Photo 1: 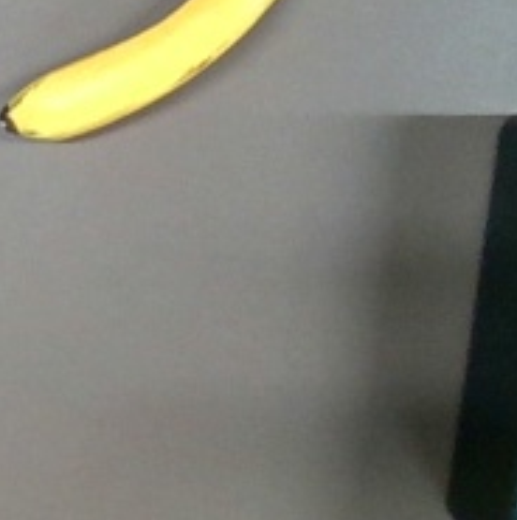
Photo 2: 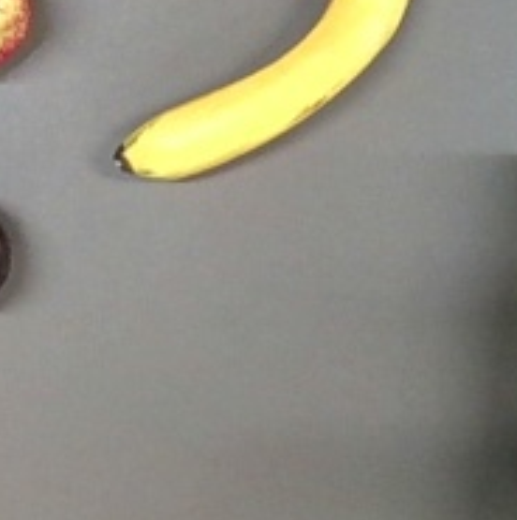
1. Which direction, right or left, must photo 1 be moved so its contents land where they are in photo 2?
right
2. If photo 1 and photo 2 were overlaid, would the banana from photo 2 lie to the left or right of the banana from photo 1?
right
